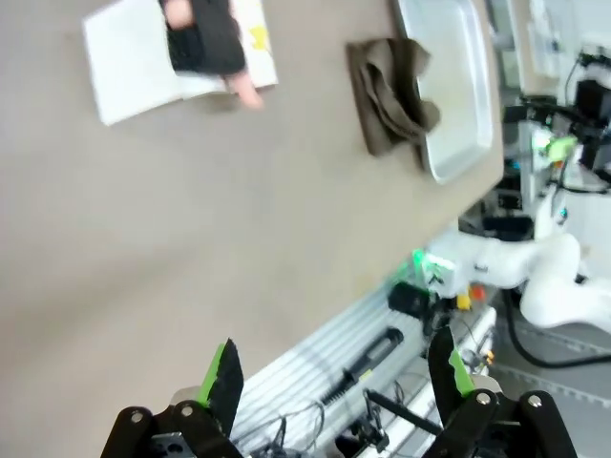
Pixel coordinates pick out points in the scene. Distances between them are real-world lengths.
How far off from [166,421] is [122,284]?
0.802ft

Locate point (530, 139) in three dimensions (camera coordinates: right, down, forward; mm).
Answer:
(1145, -482, 1463)

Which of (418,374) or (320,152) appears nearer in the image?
(320,152)

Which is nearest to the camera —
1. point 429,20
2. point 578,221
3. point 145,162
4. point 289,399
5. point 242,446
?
point 145,162

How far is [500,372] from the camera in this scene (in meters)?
2.748

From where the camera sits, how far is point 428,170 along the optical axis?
0.562m

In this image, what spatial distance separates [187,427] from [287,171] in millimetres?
334

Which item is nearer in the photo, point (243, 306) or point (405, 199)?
point (243, 306)

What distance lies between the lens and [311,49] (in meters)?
0.378

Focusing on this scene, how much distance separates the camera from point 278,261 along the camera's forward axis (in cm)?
40.9

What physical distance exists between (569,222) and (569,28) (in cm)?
188.7

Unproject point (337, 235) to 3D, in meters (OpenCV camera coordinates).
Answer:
(0.043, 0.001, 0.463)

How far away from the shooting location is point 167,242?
318 mm

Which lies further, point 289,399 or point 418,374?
point 418,374

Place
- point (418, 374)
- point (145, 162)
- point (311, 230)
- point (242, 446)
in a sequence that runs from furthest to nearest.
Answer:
point (418, 374) > point (242, 446) > point (311, 230) > point (145, 162)

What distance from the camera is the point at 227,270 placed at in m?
0.368

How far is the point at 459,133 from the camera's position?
2.069ft

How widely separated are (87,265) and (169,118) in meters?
0.155

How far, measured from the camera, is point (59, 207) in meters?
0.245

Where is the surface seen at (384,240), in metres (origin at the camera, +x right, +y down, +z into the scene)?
(0.123, 0.010, 0.534)

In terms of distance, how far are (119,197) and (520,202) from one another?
1970 mm

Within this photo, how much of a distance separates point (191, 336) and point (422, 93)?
19.77 inches

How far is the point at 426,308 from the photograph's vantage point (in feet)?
2.578
